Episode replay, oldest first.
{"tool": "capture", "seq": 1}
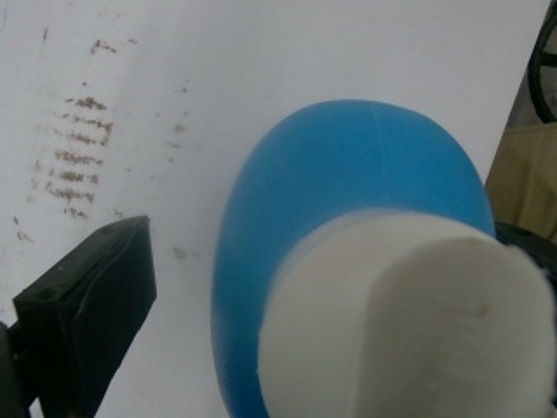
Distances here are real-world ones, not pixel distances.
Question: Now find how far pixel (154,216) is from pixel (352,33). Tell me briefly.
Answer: Estimated: 160 mm.

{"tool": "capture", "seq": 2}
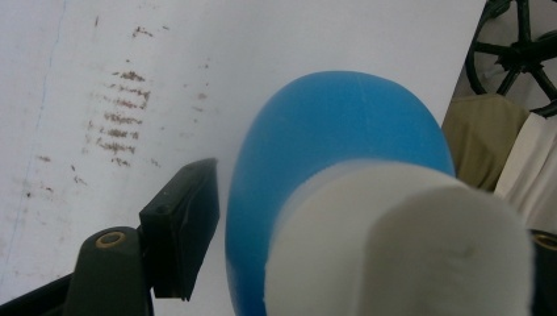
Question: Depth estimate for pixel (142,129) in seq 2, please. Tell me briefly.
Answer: 219 mm, roughly.

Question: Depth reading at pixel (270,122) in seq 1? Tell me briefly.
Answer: Its depth is about 224 mm.

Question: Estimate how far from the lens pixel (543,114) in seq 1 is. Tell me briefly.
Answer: Close to 740 mm.

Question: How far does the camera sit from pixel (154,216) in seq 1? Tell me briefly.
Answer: Estimated at 228 mm.

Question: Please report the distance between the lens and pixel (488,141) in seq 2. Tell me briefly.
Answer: Somewhere near 335 mm.

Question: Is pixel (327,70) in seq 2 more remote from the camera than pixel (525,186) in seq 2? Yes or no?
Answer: no

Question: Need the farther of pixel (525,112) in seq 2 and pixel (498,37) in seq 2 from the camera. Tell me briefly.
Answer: Pixel (498,37) in seq 2 is deeper.

